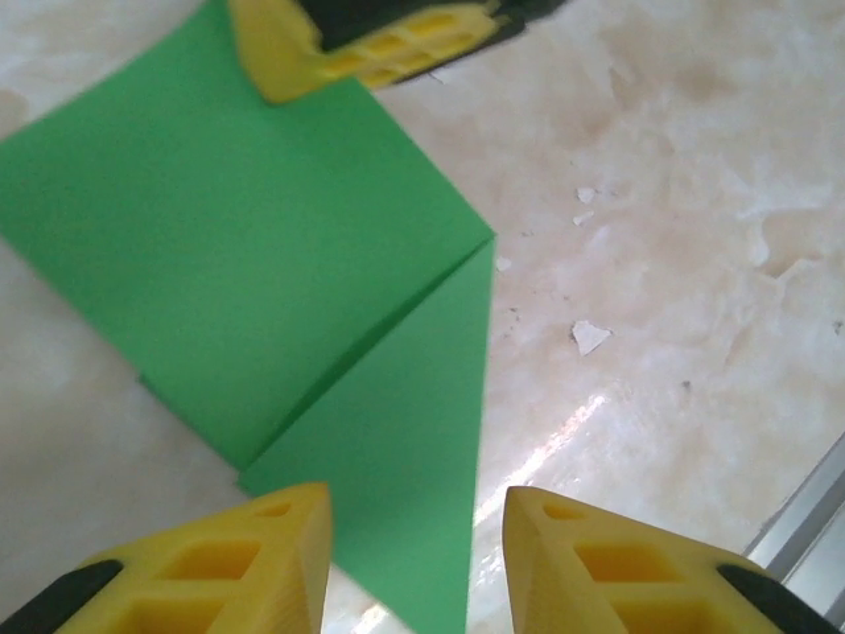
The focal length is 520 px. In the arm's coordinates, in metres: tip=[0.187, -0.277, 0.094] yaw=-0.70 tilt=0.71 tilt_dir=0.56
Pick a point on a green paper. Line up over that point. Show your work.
Green paper: pixel (251, 245)
Where the gripper would land: (370, 484)
Error right in the image ≈ -0.035 m
Error up in the image ≈ 0.062 m
Image right, in the arm's axes = (cos(yaw), sin(yaw)) = (cos(-0.70), sin(-0.70)) = (0.765, -0.644)
Image up, in the arm's axes = (-sin(yaw), cos(yaw)) = (0.644, 0.765)
Move = error right × image right + error up × image up = -0.035 × (0.765, -0.644) + 0.062 × (0.644, 0.765) = (0.013, 0.070) m
Goal = tip + move = (0.187, -0.277) + (0.013, 0.070) = (0.200, -0.207) m
Distance to move = √(0.013² + 0.070²) = 0.071 m
Lined up to begin with (within 0.02 m)? 0.071 ≥ 0.02, so no
